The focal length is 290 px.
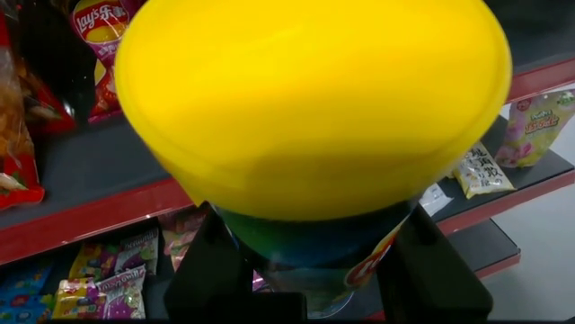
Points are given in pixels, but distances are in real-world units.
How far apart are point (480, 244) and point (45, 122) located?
131.1cm

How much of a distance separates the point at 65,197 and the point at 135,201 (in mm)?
84

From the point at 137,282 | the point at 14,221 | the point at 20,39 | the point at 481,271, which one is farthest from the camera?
the point at 481,271

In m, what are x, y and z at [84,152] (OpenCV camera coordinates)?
(-0.276, -0.022, 0.392)

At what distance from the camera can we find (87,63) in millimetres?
495

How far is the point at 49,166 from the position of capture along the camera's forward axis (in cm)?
37.9

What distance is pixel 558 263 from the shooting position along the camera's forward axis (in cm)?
111.9

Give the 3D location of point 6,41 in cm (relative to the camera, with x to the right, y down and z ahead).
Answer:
(-37.1, -16.7, 37.9)

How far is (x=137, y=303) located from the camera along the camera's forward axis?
62.2 centimetres

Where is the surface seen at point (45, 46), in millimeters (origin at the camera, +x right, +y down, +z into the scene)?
(-391, -197, 462)

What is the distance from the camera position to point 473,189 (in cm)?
74.4

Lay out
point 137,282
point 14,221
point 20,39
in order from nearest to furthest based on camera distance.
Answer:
point 14,221, point 20,39, point 137,282

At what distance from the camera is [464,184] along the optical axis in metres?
0.762

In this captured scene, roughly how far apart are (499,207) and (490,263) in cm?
39.9

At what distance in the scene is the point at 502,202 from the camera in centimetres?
75.1

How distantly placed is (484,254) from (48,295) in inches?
53.45

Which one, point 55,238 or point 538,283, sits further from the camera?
point 538,283

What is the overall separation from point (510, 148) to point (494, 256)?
1.607 ft

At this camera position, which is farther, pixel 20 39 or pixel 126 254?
pixel 126 254

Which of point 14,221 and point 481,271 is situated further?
point 481,271

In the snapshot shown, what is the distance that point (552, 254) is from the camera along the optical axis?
113.8cm

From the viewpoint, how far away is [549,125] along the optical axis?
733mm

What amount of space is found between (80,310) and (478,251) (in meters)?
1.249
